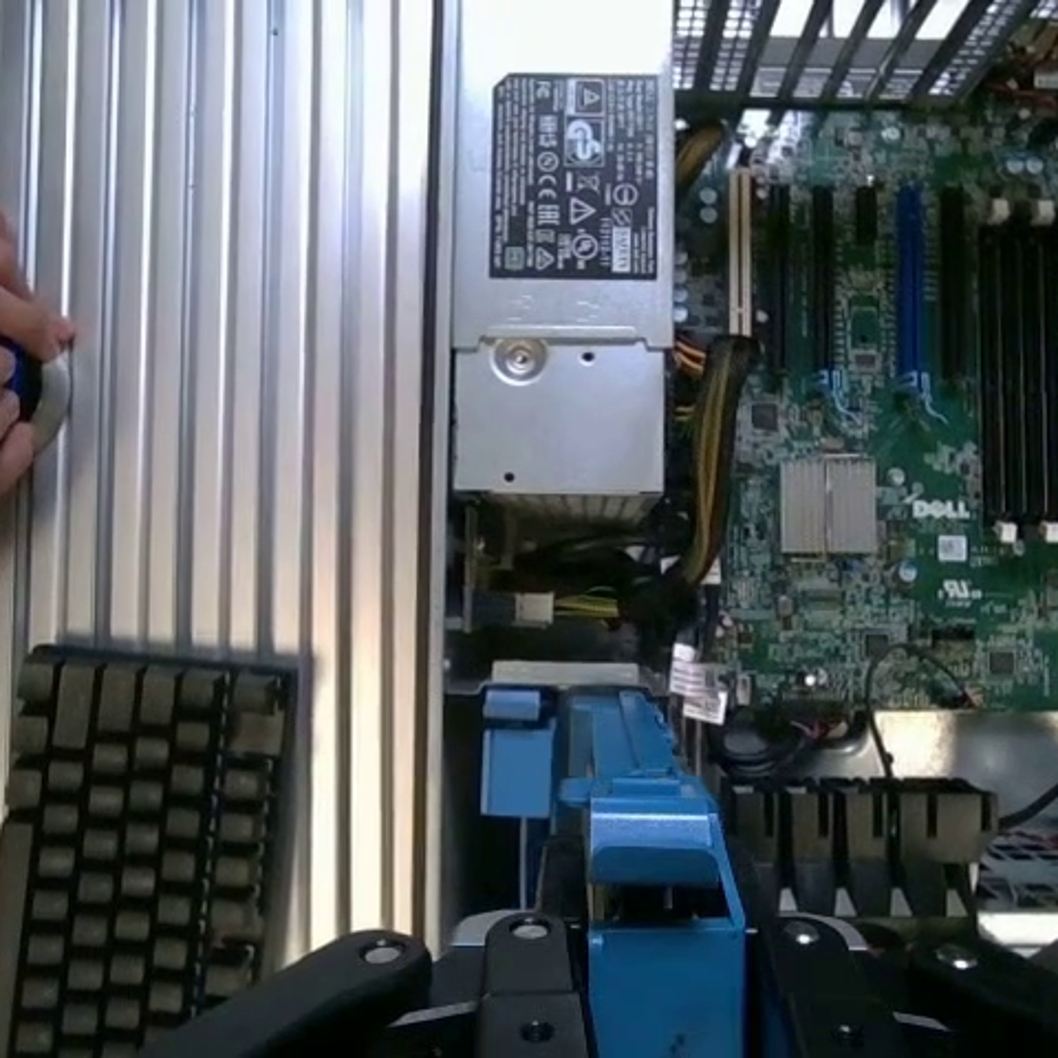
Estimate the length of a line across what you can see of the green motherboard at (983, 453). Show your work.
True size ~ 28.4 cm
Edge pixels: (983, 113), (983, 706)
Size in pixels = 706 - 113 = 593 px
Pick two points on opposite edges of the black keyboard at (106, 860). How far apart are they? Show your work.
True size ~ 12.3 cm
Edge pixels: (1, 849), (270, 879)
Size in pixels = sqrt((270 - 1)**2 + (879 - 849)**2) = 271 px
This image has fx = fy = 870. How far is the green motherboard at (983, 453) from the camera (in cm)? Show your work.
Distance from the camera = focal length * true size / size in pixels = 870 * 28.4 / 593 = 41.7 cm
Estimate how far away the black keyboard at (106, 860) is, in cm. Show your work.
Distance from the camera = focal length * true size / size in pixels = 870 * 12.3 / 271 = 39.5 cm
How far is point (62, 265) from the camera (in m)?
0.439
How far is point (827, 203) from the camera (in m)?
0.410
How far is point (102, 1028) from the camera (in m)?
0.389
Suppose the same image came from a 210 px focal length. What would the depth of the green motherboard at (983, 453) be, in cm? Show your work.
Distance from the camera = focal length * true size / size in pixels = 210 * 28.4 / 593 = 10.1 cm
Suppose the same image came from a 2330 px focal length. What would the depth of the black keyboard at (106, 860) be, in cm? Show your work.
Distance from the camera = focal length * true size / size in pixels = 2330 * 12.3 / 271 = 105.8 cm
